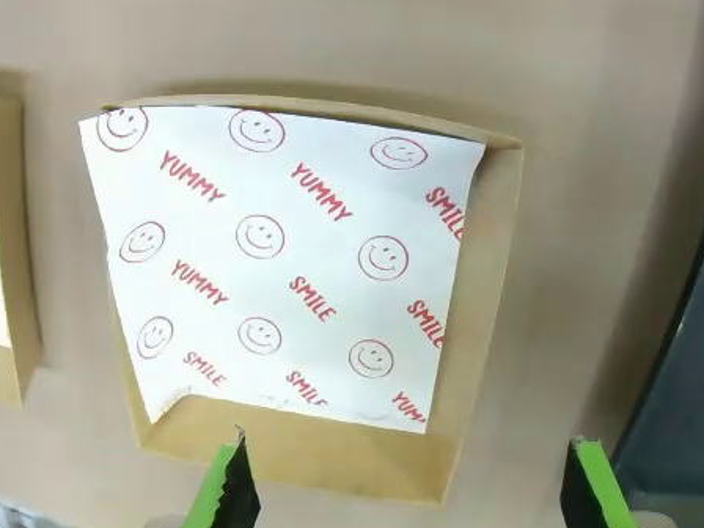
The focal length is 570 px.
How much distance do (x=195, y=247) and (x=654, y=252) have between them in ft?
0.55

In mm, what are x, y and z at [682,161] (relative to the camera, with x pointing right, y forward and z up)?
(114, 173, 38)

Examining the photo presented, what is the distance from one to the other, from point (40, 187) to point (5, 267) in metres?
0.04

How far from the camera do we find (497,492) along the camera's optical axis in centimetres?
24.4

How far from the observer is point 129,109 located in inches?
6.52

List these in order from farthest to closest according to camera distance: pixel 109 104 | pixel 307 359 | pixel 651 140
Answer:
1. pixel 307 359
2. pixel 109 104
3. pixel 651 140

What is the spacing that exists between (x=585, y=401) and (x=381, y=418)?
0.09 meters

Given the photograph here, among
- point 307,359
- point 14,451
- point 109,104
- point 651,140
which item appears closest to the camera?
point 651,140

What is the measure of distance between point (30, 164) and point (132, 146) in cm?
7.8

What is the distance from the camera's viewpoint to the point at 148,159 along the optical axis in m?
0.17

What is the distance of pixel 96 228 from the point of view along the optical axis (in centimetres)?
21.9

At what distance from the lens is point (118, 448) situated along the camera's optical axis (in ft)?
0.89

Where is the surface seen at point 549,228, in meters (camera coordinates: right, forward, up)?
(0.069, 0.191, 0.013)

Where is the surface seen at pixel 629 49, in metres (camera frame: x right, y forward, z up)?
(0.089, 0.162, 0.072)

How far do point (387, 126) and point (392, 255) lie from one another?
2.06 inches

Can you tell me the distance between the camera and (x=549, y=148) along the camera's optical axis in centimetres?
18.0

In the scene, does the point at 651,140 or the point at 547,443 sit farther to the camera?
the point at 547,443

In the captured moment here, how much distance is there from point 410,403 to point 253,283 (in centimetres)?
8.1

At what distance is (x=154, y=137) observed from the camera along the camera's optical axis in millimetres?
172

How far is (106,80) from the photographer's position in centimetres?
19.4

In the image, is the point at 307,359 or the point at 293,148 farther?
the point at 307,359

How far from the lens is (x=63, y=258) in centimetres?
22.8

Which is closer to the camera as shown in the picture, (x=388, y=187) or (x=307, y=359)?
(x=388, y=187)
